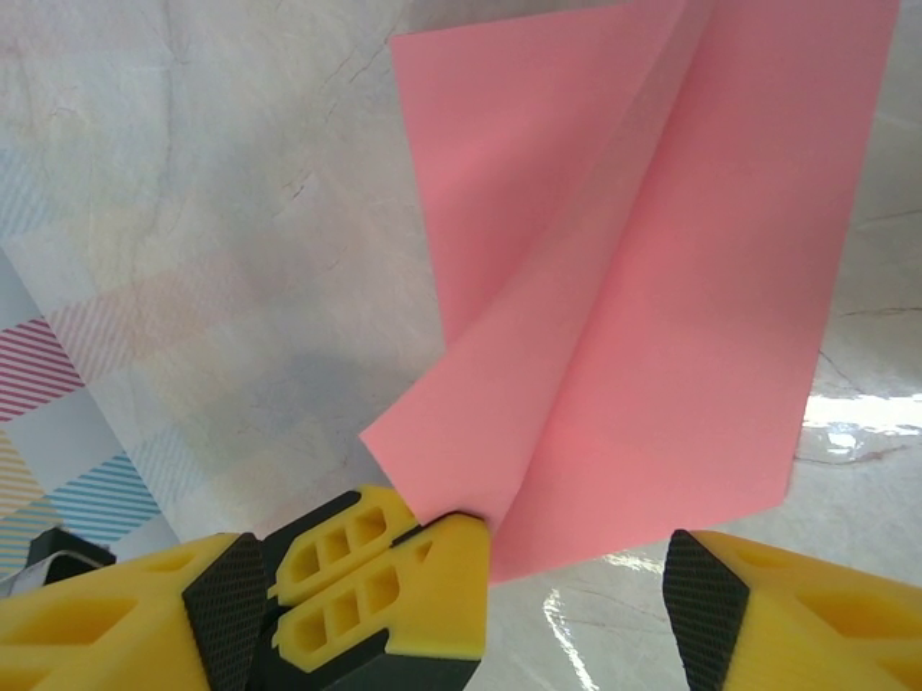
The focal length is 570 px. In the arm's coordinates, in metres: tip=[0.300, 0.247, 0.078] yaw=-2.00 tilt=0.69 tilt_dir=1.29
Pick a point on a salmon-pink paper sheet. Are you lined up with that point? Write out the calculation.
Salmon-pink paper sheet: at (638, 169)
Going straight down, the gripper lands at: (639, 375)
Error right in the picture ~ -0.006 m
Error up in the picture ~ 0.050 m
Picture right, in the arm's axes = (cos(yaw), sin(yaw)) = (cos(-2.00), sin(-2.00)) = (-0.416, -0.909)
Picture up, in the arm's axes = (-sin(yaw), cos(yaw)) = (0.909, -0.416)
Move = error right * picture right + error up * picture up = -0.006 * (-0.416, -0.909) + 0.050 * (0.909, -0.416) = (0.048, -0.015) m
Target = tip + move = (0.300, 0.247) + (0.048, -0.015) = (0.348, 0.232) m
Distance to move = sqrt(0.048**2 + (-0.015)**2) = 0.050 m
Lined up (within 0.02 m)? 0.050 >= 0.02, so no
